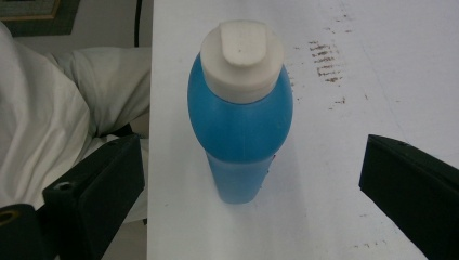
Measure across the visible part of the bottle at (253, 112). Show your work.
True size ~ 4.8 cm
Edges: (188, 112), (291, 112)
Apparent size = 291 - 188 = 103 px
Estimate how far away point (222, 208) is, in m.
0.247
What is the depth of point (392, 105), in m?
0.294
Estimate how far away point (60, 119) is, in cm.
37.2
